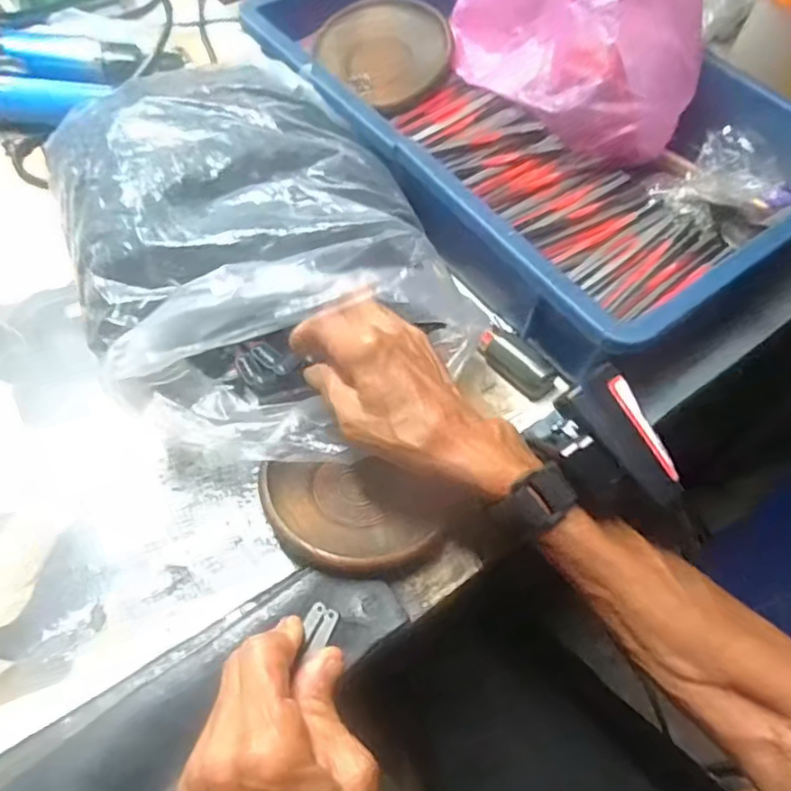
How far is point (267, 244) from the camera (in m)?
0.37
